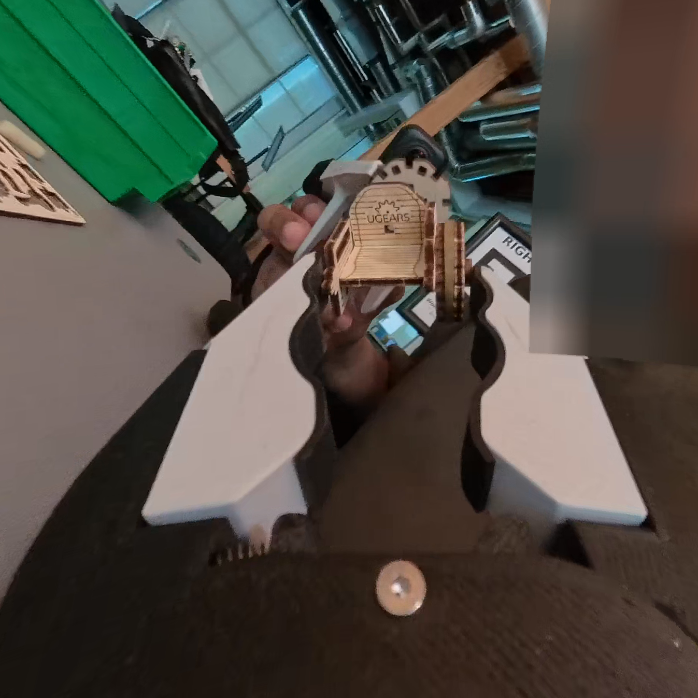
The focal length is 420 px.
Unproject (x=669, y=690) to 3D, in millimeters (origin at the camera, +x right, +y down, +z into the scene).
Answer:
(33, 35, 42)

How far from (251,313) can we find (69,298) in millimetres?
159

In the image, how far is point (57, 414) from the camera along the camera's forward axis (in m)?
0.167

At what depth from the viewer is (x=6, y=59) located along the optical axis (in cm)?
31.9

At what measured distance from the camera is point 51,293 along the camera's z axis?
0.705 feet

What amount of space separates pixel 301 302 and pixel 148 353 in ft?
0.564

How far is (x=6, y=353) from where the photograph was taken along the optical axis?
0.553ft

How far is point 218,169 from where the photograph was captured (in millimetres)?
1492

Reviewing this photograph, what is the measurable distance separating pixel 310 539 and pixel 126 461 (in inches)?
1.39

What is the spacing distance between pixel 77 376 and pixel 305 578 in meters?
0.171

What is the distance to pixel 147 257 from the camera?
0.360 meters

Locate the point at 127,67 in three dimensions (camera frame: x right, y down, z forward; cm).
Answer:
(-16.7, -22.0, 32.6)

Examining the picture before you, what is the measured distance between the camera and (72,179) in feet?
1.128

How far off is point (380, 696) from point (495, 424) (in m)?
0.042

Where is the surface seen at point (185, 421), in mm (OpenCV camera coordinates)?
(-28, 12, 83)

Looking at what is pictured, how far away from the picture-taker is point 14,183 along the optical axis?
257mm

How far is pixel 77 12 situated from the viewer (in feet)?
1.007

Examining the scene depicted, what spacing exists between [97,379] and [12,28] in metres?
0.295
